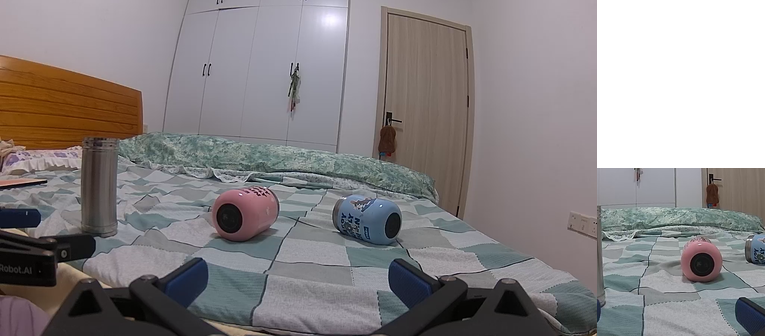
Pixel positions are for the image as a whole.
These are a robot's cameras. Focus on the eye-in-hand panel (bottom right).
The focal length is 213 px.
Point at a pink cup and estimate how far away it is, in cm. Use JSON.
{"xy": [701, 260], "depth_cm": 39.3}
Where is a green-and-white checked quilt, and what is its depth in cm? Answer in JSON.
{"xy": [669, 310], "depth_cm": 26.9}
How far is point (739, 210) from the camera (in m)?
2.37
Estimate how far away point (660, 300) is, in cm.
29.8
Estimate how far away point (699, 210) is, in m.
1.24
